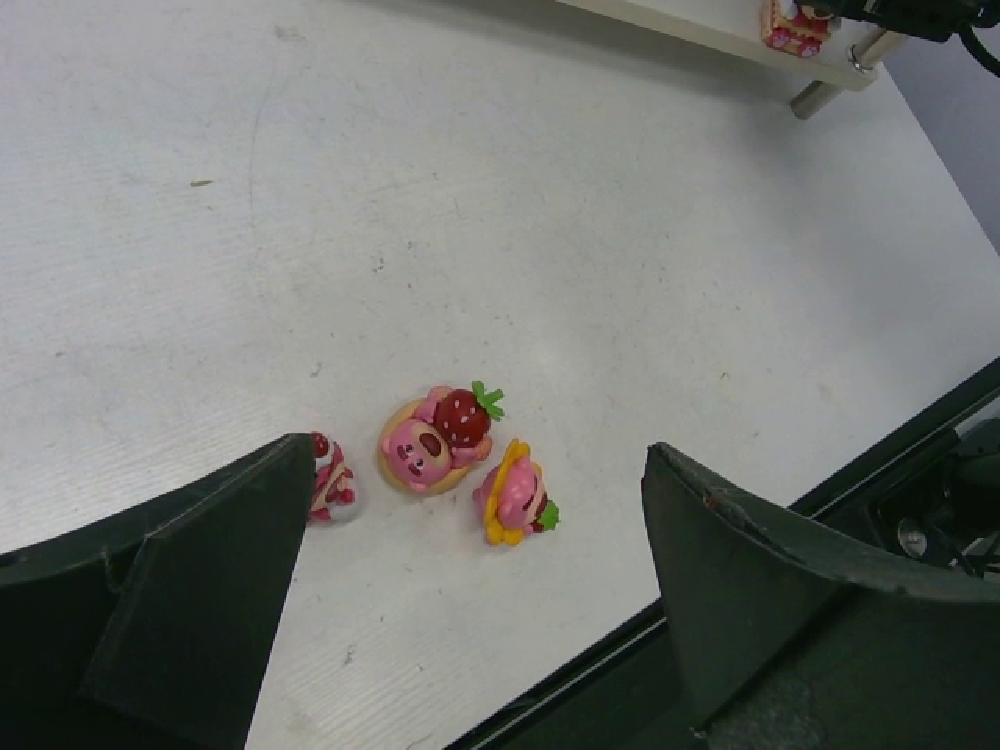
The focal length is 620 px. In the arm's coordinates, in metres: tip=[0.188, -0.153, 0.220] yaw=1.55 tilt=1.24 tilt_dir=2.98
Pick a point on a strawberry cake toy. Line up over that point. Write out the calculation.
Strawberry cake toy: at (432, 441)
Where the gripper would land: (350, 529)
Gap right in the picture ≈ 0.033 m
Gap up in the picture ≈ 0.044 m
Picture right, in the arm's axes = (cos(yaw), sin(yaw)) = (cos(1.55), sin(1.55)) = (0.021, 1.000)
Picture up, in the arm's axes = (-sin(yaw), cos(yaw)) = (-1.000, 0.021)
Move = gap right × picture right + gap up × picture up = 0.033 × (0.021, 1.000) + 0.044 × (-1.000, 0.021) = (-0.043, 0.034) m
Target = tip + move = (0.188, -0.153) + (-0.043, 0.034) = (0.145, -0.119) m
Length of the move = √((-0.043)² + 0.034²) = 0.055 m
Lined up to begin with (within 0.02 m)? 0.055 ≥ 0.02, so no
